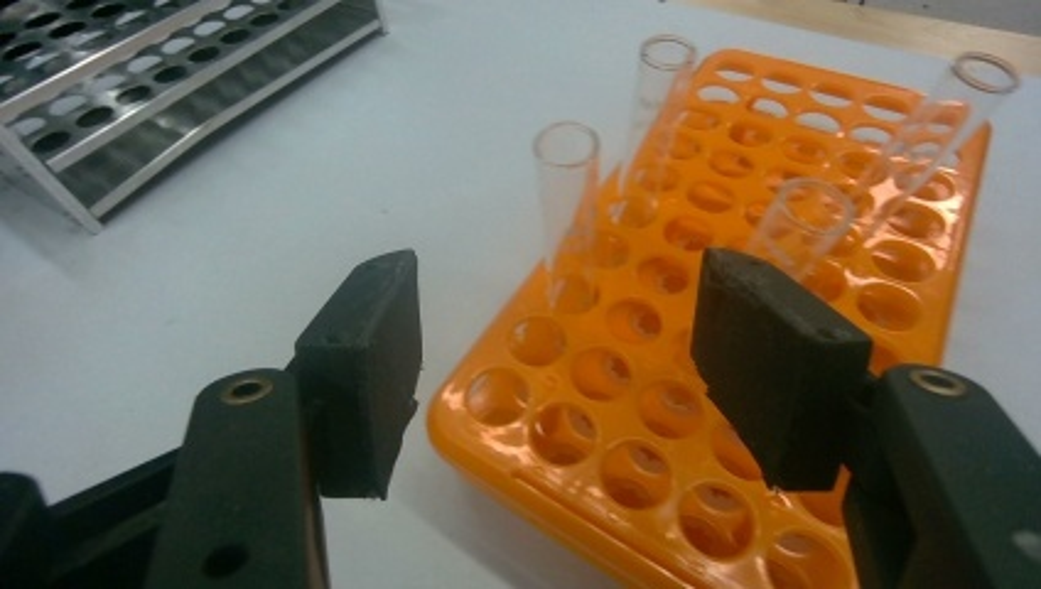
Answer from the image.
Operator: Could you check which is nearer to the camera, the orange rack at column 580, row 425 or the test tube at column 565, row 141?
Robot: The test tube.
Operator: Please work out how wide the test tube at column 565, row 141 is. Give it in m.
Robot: 0.013 m.
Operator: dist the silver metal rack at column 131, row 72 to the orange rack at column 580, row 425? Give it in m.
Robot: 0.315 m.
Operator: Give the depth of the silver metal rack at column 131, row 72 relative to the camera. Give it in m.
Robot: 0.293 m.
